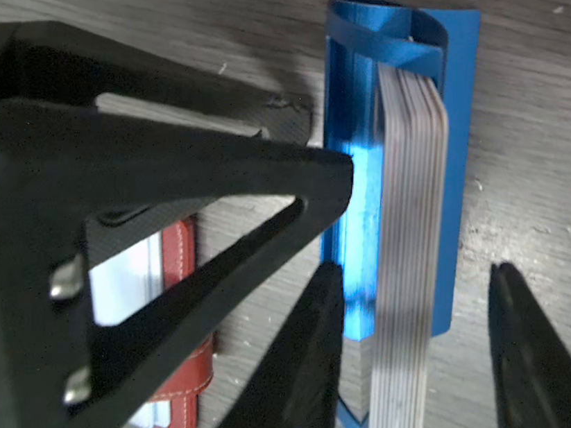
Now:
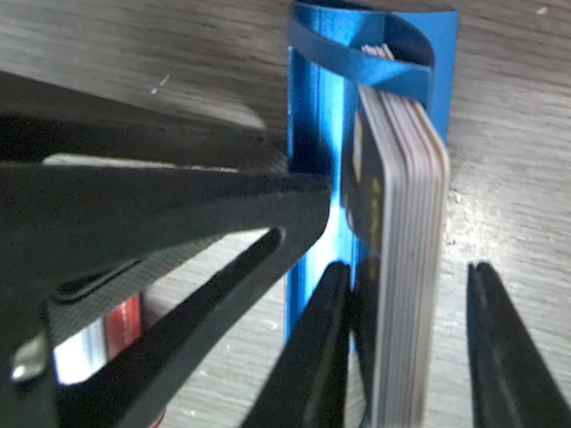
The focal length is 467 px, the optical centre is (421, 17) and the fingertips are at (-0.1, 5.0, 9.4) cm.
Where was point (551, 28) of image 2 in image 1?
[567, 26]
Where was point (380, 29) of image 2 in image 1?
[407, 22]
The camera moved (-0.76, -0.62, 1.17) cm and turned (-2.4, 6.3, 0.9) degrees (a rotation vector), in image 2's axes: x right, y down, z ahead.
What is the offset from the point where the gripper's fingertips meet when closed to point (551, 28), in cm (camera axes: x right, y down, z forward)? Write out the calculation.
Same point in image 1: (567, 26)
Lens distortion: small
Without the rotation = (567, 26) rotated by (2.4, -6.3, -0.9) degrees = (512, 5)
Parallax in x = 512 - 551 = -39 px
Pixels from centre = 512 - 421 = 91 px
Depth = (focal length * move right - pixels from centre * move ahead) / parallax = (467 * (-0.76) - 91 * 1.17) / (-39) = (-354.92 - 106.47) / (-39) = -461.39 / (-39) = 11.8 cm
Right of the camera = (x - centre x) * depth / focal length = (551 - 421) * 11.8 / 467 = 3.3 cm
Down from the camera = (y - centre y) * depth / focal length = (28 - 17) * 11.8 / 467 = 0.3 cm
Offset = (right, down, depth) - fingertips = (3.3, 0.3, 11.8) - (-0.1, 5.0, 9.4) = (3.4, -4.7, 2.4) cm
Between the fingers? no
